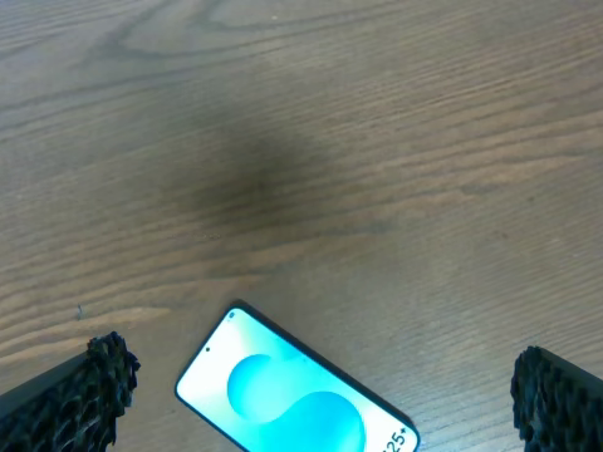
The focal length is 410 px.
In the real scene, point (200, 44) and point (315, 119) are separated by 5.3 in, point to point.
Point (315, 119) has a depth from the camera of 13.6 in.
The picture puts point (442, 21) at a depth of 14.4 in.
In this image, the depth of point (265, 330) is roughly 11.3 in.
Point (200, 44) and point (324, 408) differ in depth, and the closer of them is point (324, 408).
